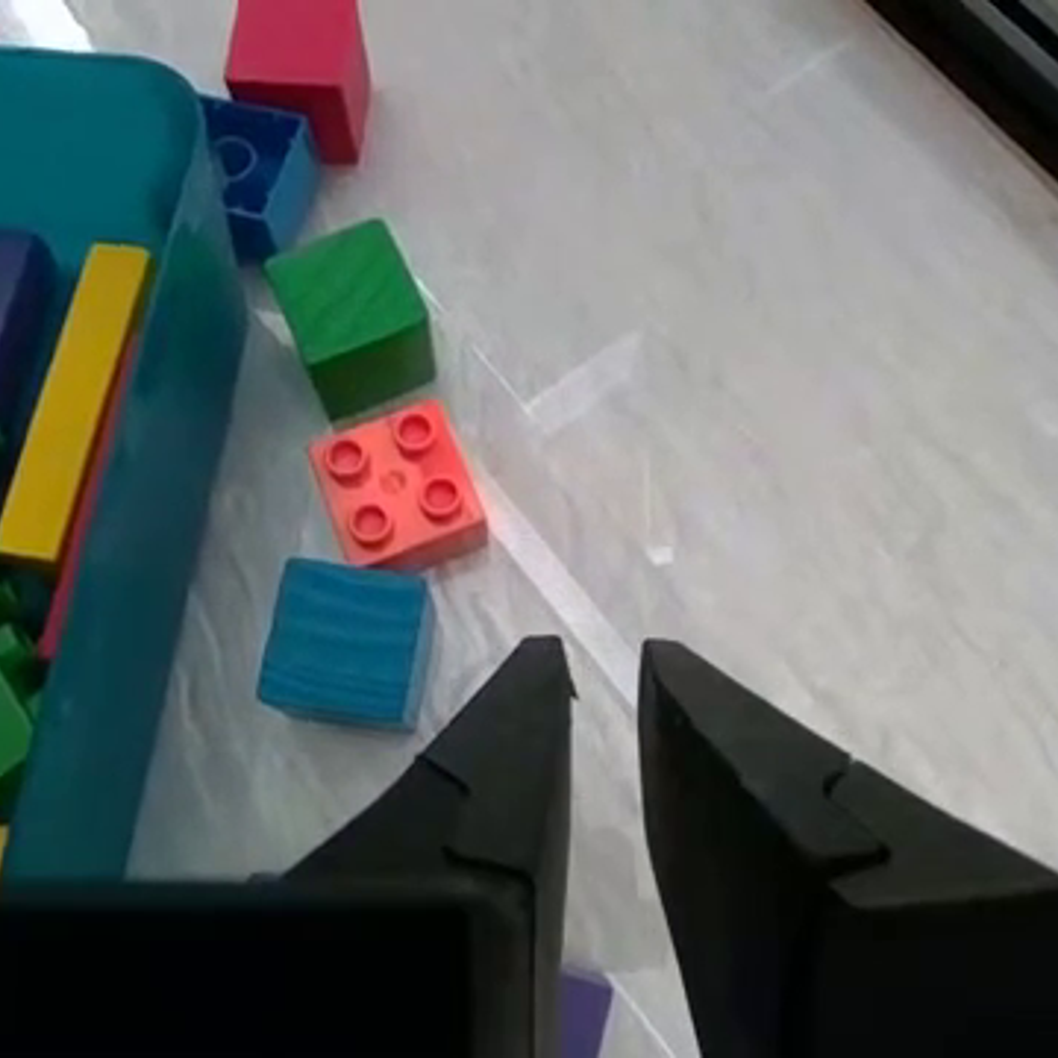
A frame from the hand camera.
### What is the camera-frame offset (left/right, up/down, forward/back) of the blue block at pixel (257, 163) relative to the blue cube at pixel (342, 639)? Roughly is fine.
Left: 28 millimetres; up: 112 millimetres; forward: 43 millimetres.

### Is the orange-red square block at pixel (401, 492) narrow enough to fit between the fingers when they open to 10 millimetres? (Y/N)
N.

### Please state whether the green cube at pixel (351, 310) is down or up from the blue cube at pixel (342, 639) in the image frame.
Up.

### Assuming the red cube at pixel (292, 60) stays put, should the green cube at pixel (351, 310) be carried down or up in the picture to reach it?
Up.

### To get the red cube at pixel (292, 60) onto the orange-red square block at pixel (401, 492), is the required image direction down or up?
Down.

